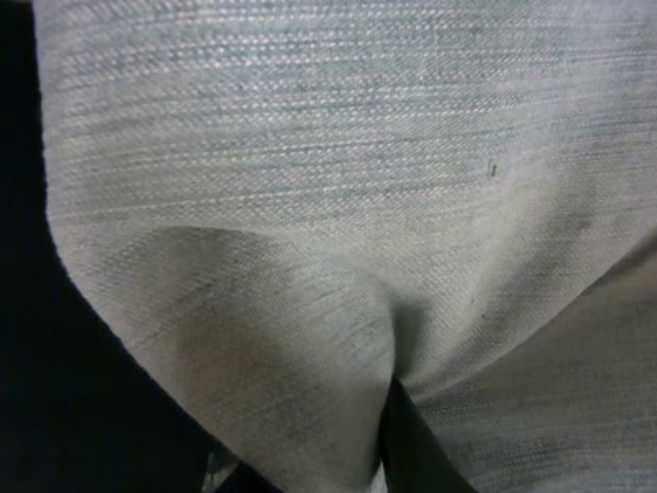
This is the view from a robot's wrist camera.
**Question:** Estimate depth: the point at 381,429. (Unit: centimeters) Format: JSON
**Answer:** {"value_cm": 7.7}

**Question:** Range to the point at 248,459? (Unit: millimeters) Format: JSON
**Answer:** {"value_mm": 64}

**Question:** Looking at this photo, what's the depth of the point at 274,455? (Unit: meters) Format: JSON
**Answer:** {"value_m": 0.064}

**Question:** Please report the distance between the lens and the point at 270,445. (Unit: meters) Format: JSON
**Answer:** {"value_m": 0.066}

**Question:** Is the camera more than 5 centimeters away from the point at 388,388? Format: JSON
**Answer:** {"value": true}

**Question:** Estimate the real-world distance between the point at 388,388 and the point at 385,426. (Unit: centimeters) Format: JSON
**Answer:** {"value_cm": 1.0}

